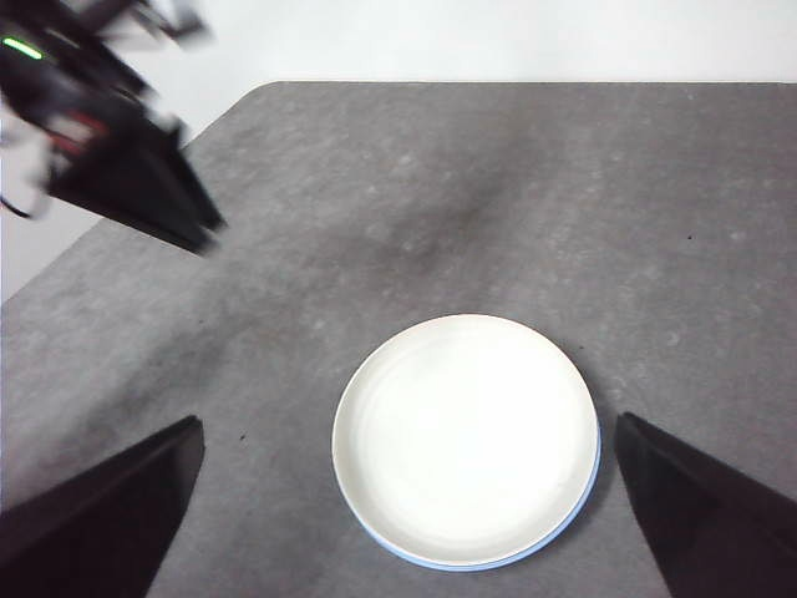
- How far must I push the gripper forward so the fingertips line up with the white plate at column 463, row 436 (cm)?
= 27.7
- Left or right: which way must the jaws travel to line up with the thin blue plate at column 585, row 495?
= right
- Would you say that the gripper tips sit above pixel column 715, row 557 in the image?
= yes
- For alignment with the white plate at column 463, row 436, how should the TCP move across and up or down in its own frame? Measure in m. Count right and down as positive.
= [0.044, 0.197]
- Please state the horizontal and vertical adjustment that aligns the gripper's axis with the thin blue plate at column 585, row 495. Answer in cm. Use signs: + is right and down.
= [12.1, 19.4]
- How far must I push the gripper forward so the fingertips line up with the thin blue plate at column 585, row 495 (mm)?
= 206
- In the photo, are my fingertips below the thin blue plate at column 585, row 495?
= no
